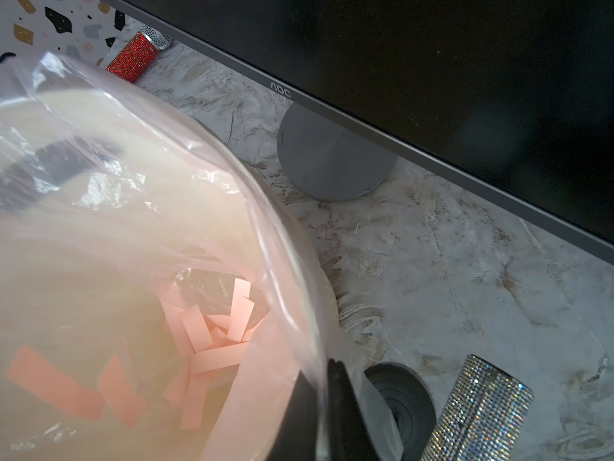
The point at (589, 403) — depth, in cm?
29.0cm

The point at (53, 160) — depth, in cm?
15.0cm

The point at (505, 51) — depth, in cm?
11.2cm

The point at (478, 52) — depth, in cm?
12.0cm

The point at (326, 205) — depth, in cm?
40.3cm

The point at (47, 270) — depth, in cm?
19.3cm

